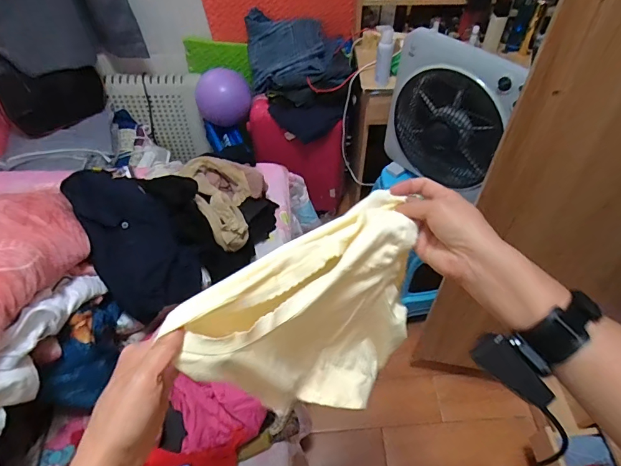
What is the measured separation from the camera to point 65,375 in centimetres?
60.8

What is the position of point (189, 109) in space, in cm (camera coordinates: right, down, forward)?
(-49.6, -50.5, 171.5)

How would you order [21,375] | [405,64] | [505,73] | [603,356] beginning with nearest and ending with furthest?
[603,356], [21,375], [505,73], [405,64]

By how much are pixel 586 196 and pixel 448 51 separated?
481 millimetres

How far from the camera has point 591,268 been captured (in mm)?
862

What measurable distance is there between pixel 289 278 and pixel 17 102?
1.511 m

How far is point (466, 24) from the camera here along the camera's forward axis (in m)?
1.411

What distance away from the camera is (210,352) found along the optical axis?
0.345m

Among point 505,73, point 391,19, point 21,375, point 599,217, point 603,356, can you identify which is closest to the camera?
point 603,356

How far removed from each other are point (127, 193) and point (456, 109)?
814mm

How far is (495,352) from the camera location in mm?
346

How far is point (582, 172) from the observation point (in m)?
0.704

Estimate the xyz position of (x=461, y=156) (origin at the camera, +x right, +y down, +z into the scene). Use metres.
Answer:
(0.415, -0.210, 1.105)

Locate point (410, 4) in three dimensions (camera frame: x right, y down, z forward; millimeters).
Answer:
(341, -779, 1383)

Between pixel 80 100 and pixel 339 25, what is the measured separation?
38.68 inches

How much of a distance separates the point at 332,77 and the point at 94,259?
39.51 inches

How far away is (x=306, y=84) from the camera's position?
1395 mm

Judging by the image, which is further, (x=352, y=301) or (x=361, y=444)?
(x=361, y=444)

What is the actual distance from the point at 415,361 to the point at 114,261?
40.47 inches

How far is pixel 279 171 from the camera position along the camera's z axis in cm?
133.8

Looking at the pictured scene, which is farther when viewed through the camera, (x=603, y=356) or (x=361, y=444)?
(x=361, y=444)

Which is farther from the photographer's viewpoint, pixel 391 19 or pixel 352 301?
pixel 391 19

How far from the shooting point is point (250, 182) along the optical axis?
1158 mm
